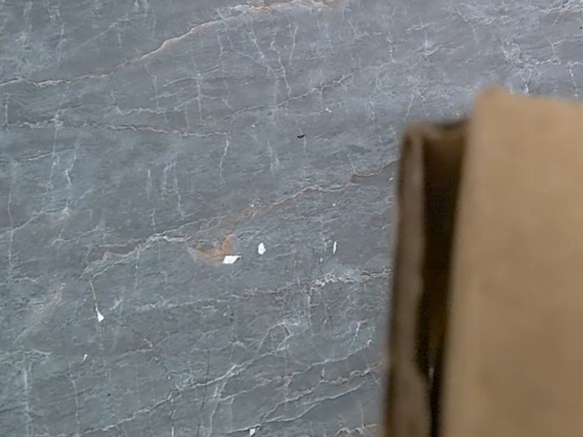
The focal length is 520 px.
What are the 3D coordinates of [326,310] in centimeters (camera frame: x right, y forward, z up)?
(1.6, 22.2, -3.6)

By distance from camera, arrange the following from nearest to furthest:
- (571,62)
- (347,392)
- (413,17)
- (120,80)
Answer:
(347,392)
(571,62)
(413,17)
(120,80)

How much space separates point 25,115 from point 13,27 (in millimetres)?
70

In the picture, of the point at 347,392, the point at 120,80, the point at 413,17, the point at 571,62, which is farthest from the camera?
the point at 120,80

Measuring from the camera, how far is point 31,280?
0.271 metres

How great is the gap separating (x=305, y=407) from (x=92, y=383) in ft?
0.295

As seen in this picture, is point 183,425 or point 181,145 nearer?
point 183,425

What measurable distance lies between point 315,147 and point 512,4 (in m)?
0.138

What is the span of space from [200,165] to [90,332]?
0.086m

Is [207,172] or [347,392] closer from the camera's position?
[347,392]

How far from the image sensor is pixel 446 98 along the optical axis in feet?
0.848

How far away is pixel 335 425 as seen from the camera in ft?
0.649

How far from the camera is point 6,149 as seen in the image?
31.8cm

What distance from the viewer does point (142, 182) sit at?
28.3 centimetres

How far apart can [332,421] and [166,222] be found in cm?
12.1

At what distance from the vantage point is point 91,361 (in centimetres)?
24.2

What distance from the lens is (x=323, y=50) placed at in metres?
0.296

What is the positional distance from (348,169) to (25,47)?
8.37 inches

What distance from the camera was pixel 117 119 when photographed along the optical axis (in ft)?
1.013

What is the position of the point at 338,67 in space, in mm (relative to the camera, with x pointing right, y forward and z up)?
(28, 287, 76)

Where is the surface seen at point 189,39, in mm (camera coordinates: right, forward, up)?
(-52, 326, 94)

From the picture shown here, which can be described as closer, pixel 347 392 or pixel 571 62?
pixel 347 392

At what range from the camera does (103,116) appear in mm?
312
